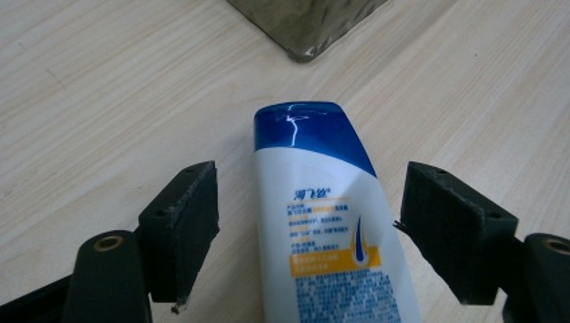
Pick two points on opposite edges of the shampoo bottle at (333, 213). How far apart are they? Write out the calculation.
True span ≈ 5.3 cm
Opposite edges: (260, 218), (389, 210)
Span in pixels = √((389 − 260)² + (218 − 210)²) = 129 px
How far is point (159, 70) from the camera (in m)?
0.17
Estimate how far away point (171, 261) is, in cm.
6.6
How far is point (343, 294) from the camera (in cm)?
10.1
